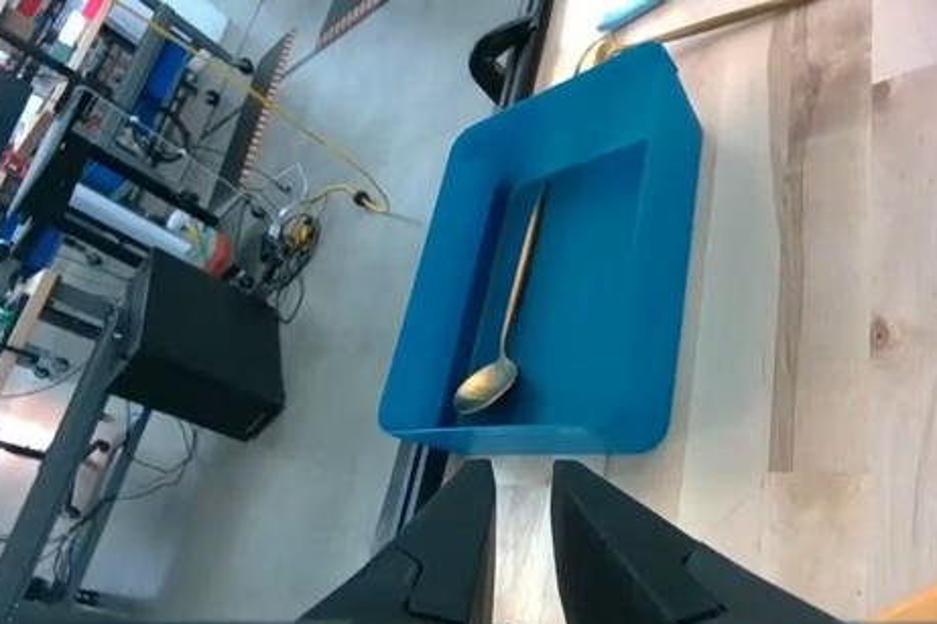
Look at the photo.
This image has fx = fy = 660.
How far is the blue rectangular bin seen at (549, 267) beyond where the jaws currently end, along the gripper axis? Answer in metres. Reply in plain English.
Along where the gripper points, the separation between its tips and the blue rectangular bin seen at (549, 267) is 0.387 metres.

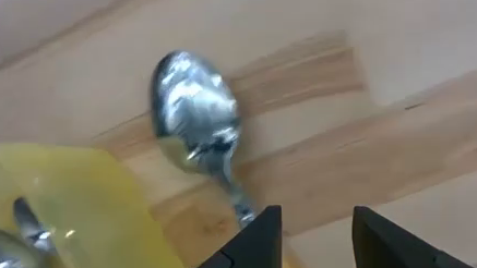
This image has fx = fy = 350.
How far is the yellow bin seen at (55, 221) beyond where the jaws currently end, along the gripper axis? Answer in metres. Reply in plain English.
Along where the gripper points, the separation between its tips and the yellow bin seen at (55, 221) is 0.013 metres.

